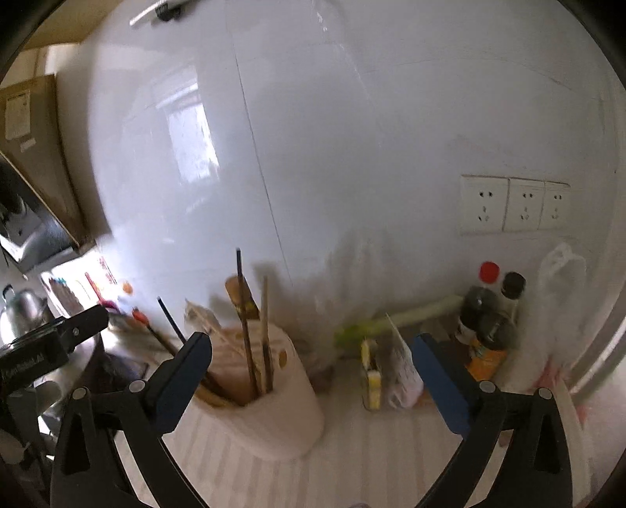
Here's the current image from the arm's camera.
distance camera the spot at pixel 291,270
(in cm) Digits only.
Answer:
36.3
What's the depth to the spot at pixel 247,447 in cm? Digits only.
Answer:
25.6
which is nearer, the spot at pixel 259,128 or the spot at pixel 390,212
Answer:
spot at pixel 259,128
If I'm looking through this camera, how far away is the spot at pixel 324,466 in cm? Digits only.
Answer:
27.3
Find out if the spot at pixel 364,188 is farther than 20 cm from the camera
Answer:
yes
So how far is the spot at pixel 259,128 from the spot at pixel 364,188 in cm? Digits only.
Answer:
14.8
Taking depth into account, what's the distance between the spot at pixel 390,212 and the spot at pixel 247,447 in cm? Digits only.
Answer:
37.5
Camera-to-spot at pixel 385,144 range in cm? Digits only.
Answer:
25.0
